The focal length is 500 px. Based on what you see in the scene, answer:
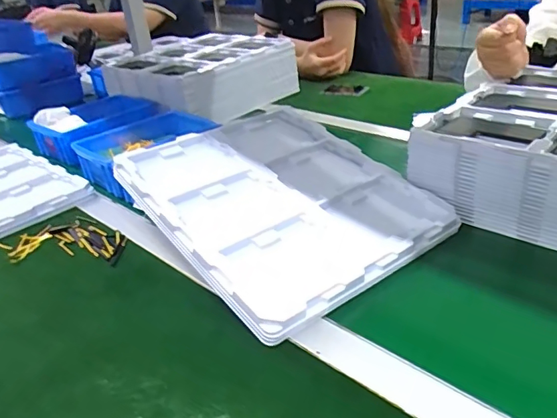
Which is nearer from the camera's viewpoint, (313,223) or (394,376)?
(394,376)

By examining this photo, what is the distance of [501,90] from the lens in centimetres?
69.8

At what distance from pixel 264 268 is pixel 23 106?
3.155 ft

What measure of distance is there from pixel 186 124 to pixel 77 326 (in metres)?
0.48

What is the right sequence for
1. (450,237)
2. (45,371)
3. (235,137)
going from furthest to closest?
1. (235,137)
2. (450,237)
3. (45,371)

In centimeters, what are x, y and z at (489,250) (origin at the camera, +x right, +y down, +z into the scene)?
(23.8, 4.6, 56.1)

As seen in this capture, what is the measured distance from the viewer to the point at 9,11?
7.374 ft

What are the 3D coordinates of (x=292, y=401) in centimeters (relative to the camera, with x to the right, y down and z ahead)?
(1.1, 15.0, 38.8)

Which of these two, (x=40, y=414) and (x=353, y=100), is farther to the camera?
(x=353, y=100)

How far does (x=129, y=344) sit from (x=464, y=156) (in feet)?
1.31

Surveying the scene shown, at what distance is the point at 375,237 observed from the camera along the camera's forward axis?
0.54 m

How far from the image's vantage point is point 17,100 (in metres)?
1.17

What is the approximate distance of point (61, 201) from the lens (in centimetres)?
70.1

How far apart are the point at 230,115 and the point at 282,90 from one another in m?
0.15

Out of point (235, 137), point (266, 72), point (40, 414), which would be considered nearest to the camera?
point (40, 414)

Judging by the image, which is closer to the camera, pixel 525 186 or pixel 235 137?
pixel 525 186

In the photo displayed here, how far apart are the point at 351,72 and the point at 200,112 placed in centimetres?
42.9

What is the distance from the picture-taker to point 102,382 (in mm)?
408

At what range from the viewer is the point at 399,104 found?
3.481 feet

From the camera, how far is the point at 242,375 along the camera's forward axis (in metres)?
0.41

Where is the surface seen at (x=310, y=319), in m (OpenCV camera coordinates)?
(0.029, 0.100, 0.452)

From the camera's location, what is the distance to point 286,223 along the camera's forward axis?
545 millimetres

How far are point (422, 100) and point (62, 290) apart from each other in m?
0.84
